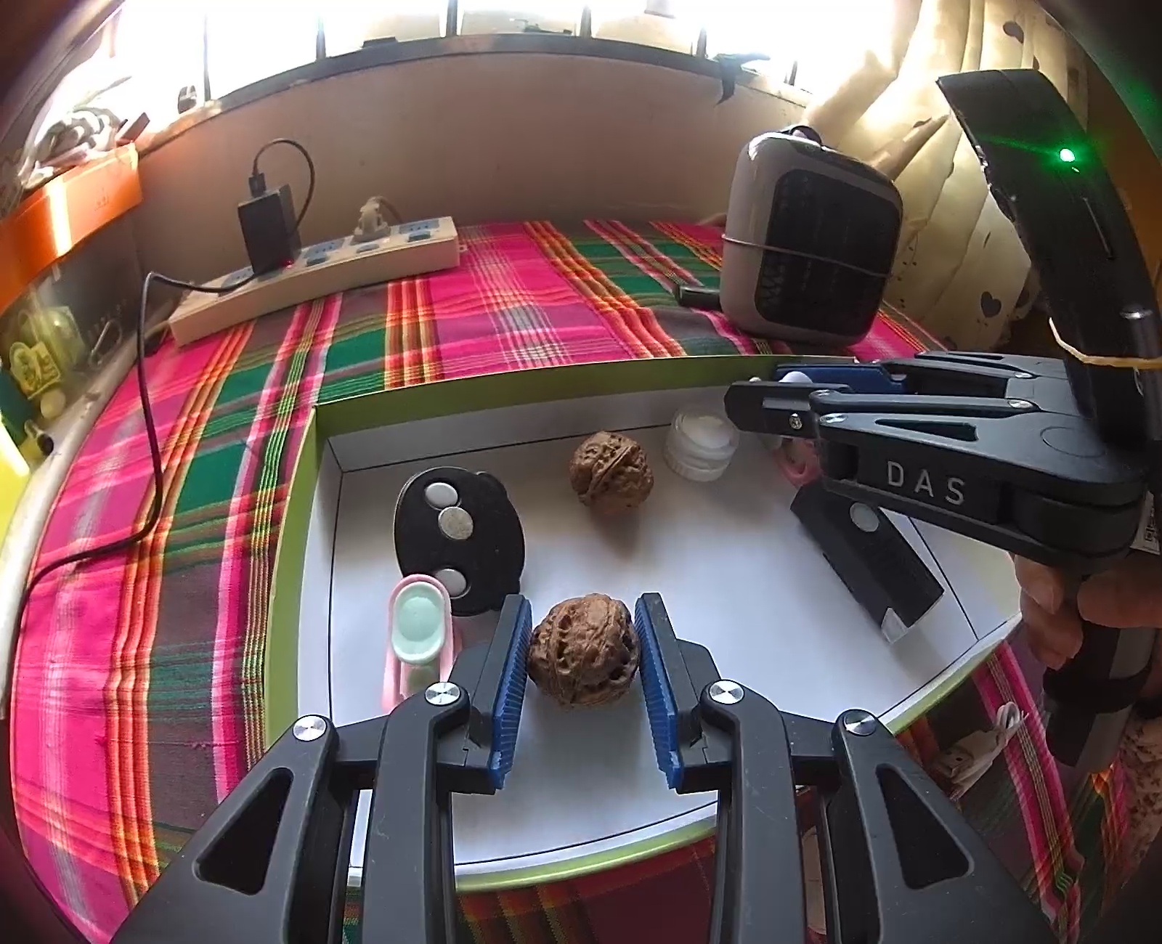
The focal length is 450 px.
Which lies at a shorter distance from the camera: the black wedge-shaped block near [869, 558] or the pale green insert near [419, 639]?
pale green insert
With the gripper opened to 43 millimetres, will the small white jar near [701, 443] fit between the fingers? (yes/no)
yes
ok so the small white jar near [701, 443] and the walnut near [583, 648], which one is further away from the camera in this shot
small white jar
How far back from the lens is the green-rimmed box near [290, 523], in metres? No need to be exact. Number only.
0.11
